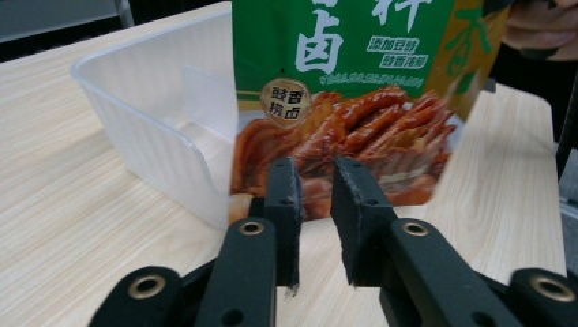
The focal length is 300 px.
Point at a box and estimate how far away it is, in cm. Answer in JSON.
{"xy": [157, 82], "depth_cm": 25.1}
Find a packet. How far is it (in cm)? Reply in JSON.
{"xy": [361, 72], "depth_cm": 15.3}
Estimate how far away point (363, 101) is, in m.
0.164
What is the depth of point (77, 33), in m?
1.600
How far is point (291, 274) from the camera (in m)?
0.081
